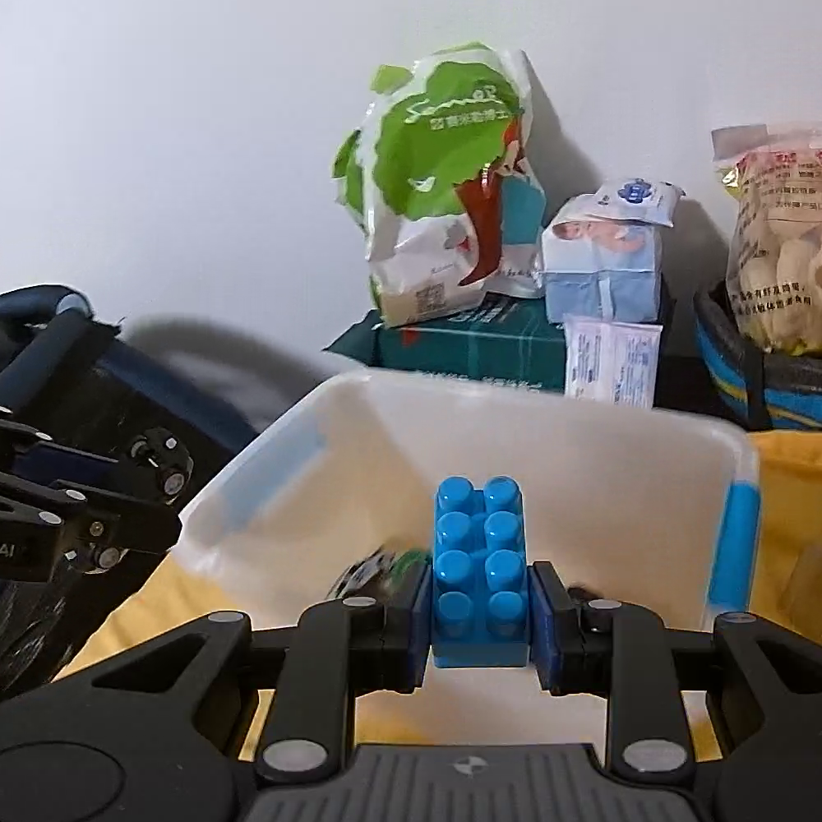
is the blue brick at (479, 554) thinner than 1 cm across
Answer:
no
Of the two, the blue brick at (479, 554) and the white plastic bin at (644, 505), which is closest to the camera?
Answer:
the blue brick
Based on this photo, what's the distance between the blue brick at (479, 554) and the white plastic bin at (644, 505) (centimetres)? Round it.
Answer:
24 cm
